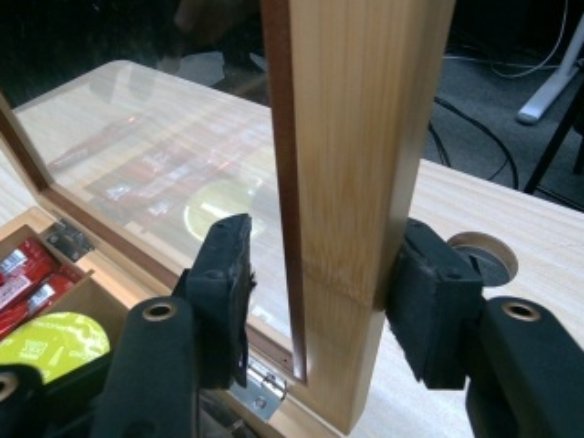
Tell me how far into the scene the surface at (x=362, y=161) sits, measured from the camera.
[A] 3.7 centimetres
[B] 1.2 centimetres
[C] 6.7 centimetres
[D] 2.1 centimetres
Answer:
C
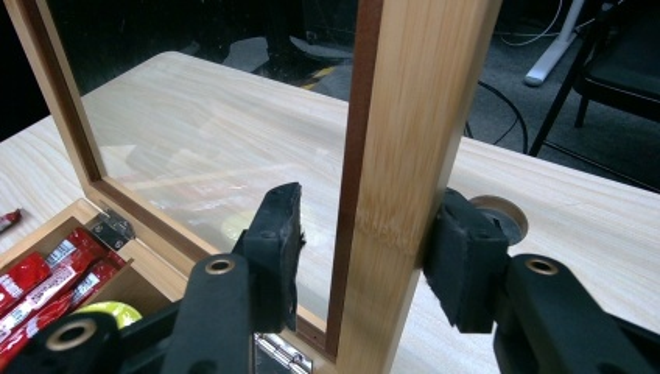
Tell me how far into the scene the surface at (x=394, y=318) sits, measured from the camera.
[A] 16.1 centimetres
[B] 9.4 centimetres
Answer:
B
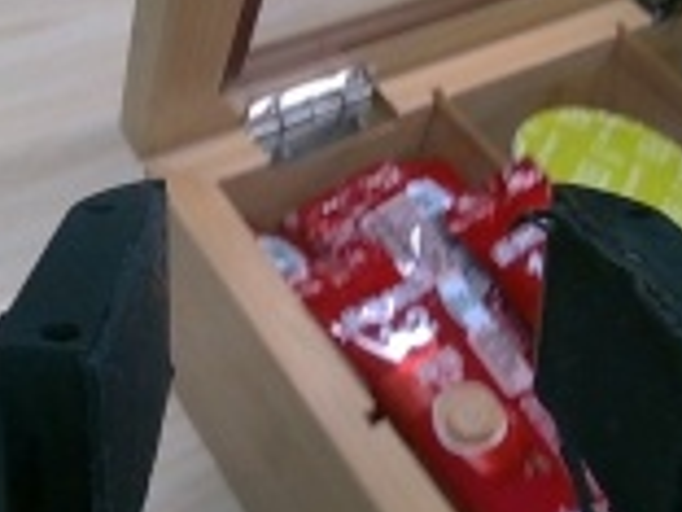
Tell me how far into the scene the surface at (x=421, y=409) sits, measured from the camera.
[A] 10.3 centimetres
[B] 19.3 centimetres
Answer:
B
